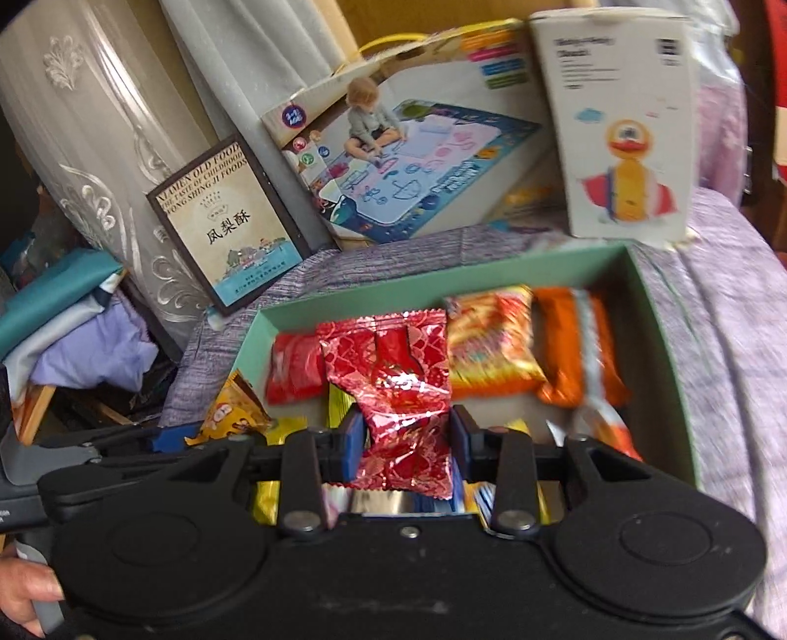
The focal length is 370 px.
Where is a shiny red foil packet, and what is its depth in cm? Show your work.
Position in the image: (389, 361)
Opposite edges: (380, 316), (391, 489)
Size in pixels = sqrt((391 - 380)^2 + (489 - 316)^2) = 173 px
Actual size: about 6.8 cm
Distance = focal length * actual size / size in pixels = 370 * 6.8 / 173 = 14.5 cm
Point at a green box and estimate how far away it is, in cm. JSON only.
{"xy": [654, 414], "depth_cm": 21.3}
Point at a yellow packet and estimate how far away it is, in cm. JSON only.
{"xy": [236, 412], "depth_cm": 21.1}
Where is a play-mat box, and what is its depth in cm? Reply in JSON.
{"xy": [433, 134], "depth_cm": 36.1}
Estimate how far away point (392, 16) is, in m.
0.303
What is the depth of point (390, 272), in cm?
43.8
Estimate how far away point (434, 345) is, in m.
0.140
